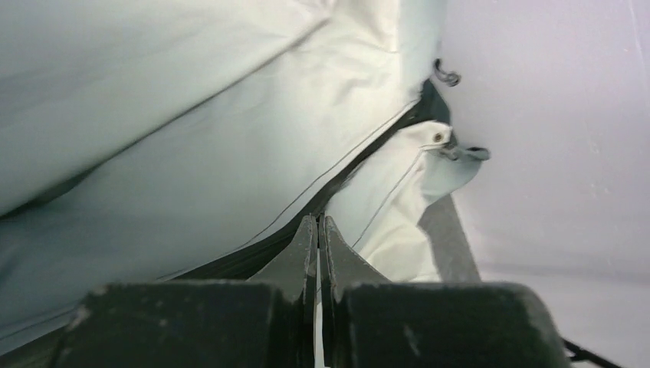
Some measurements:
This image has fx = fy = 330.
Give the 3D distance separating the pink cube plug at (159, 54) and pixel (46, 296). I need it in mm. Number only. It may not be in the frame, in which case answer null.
null
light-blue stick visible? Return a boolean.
false
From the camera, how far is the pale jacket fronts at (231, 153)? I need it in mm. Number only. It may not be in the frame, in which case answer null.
254
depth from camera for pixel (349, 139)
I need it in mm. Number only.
330
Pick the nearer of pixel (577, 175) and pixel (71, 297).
pixel (71, 297)
